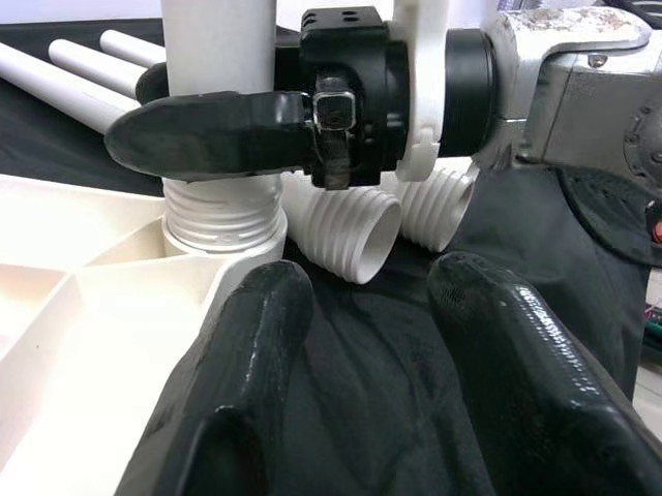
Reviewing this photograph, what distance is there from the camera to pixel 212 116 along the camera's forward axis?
0.12 m

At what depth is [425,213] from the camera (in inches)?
9.97

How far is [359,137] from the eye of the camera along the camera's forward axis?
13.5 centimetres

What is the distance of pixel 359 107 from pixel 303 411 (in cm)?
11.8

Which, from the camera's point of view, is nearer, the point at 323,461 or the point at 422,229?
the point at 323,461

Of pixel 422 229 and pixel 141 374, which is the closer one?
pixel 141 374

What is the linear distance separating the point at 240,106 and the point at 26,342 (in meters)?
0.11

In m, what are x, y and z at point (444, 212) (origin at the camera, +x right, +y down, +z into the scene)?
(0.066, -0.021, 0.251)

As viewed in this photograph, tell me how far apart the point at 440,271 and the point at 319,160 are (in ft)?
0.19

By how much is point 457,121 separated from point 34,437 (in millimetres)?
182

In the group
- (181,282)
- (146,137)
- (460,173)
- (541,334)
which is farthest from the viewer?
(460,173)

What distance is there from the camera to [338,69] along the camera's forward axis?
130 mm

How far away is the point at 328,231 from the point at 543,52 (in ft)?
0.41

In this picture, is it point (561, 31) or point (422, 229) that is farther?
point (422, 229)

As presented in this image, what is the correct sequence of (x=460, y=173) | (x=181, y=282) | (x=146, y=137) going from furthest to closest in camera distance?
(x=460, y=173) → (x=181, y=282) → (x=146, y=137)

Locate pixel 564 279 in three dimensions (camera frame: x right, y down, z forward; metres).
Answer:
(0.159, 0.022, 0.290)

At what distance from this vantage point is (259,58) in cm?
13.7

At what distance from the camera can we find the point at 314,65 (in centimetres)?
13.0

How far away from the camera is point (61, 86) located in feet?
1.00

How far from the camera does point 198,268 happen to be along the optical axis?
18.1 centimetres

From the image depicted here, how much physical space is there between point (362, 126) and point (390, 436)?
119mm

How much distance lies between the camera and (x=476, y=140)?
151 mm

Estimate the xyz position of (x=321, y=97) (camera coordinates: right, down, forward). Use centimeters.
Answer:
(-0.4, -4.3, 12.1)
